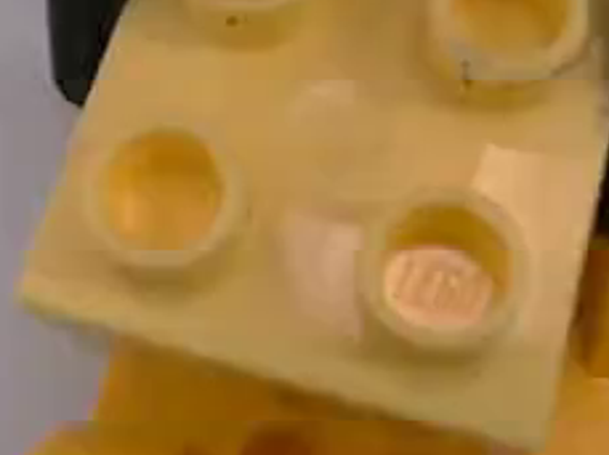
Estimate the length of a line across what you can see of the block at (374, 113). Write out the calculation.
True size ≈ 3.3 cm
Endpoints: (108, 53), (601, 165)
Size in the image = √((601 − 108)² + (165 − 53)²) = 506 px
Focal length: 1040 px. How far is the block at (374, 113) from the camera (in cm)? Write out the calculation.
Depth = focal length × true size ÷ size in the image = 1040 × 3.3 ÷ 506 = 6.8 cm
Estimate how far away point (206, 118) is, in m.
0.067
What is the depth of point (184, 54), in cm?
6.8
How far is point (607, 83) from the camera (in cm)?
6.7
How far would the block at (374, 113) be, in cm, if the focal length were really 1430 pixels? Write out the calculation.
Depth = focal length × true size ÷ size in the image = 1430 × 3.3 ÷ 506 = 9.3 cm
